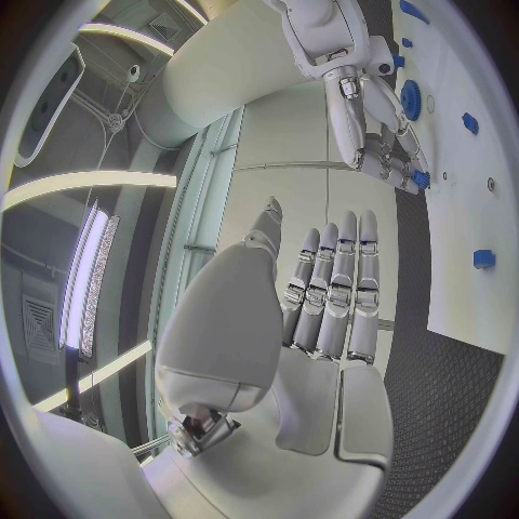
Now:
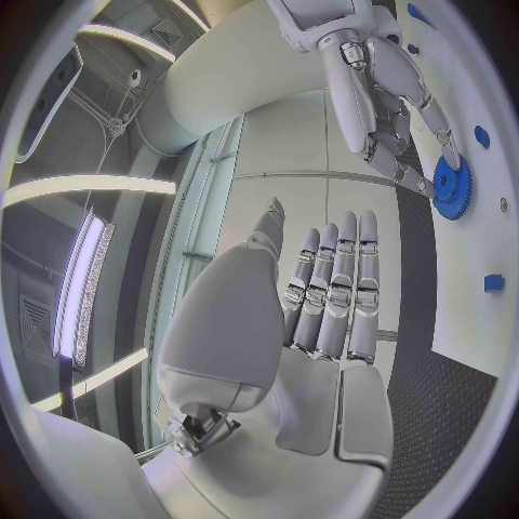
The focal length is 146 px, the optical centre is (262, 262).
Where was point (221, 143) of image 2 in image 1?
[221, 135]
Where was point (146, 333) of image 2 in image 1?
[149, 326]
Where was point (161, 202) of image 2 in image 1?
[162, 196]
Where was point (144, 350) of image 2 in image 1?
[147, 343]
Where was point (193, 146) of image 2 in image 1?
[192, 139]
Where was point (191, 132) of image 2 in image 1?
[191, 125]
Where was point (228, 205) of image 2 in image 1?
[229, 198]
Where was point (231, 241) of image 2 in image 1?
[233, 233]
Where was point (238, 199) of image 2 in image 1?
[239, 191]
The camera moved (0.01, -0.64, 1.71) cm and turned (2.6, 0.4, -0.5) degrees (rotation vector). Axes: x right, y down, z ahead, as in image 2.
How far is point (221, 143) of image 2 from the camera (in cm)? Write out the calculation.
Match in image 1: (221, 135)
Lens distortion: too large to triangulate
Depth by eye ~ 201.8 cm
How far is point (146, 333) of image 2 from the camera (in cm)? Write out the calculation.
Match in image 1: (149, 326)
Lens distortion: too large to triangulate
Depth by eye ~ 123.1 cm
